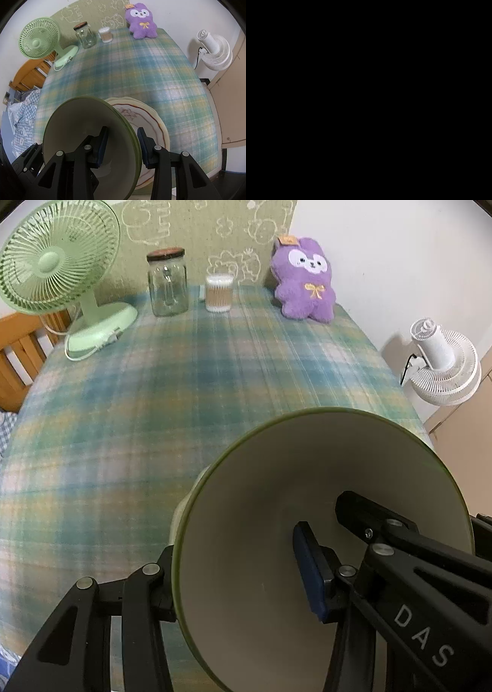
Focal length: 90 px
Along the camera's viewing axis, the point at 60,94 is 32 centimeters out.
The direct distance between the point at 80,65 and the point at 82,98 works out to 34 centimeters.
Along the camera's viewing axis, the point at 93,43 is 39 centimeters out.
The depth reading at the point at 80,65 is 36 centimeters.
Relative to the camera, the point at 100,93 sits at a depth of 28 centimeters.
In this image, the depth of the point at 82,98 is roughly 10 centimeters.
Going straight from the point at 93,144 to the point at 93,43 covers 49 centimeters.
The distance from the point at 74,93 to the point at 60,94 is 8 centimeters.
